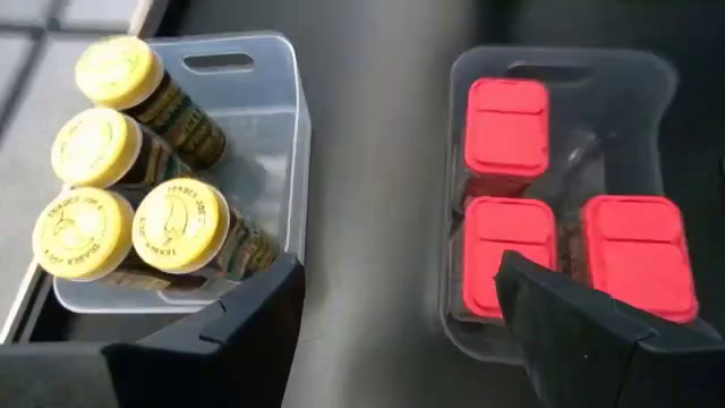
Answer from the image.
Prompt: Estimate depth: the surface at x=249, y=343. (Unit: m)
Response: 0.066 meters

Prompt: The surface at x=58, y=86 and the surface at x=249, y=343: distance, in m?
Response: 0.442 meters

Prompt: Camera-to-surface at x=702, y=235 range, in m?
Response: 0.270 meters

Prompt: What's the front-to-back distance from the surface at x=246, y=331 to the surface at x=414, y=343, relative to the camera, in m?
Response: 0.199 meters

